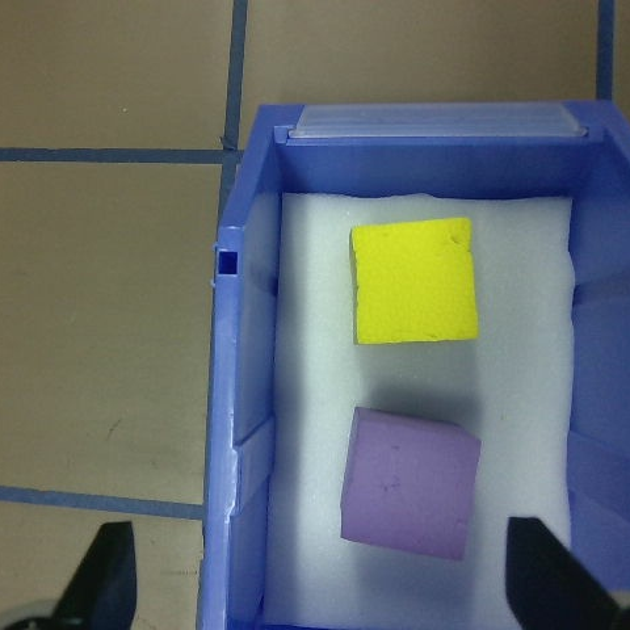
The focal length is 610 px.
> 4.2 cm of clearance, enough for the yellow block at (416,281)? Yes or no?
no
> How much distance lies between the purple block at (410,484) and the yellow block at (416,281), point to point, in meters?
roughly 0.098 m
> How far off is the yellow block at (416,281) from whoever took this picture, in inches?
roughly 11.6 in
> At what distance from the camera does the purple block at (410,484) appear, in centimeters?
roughly 29.1 cm
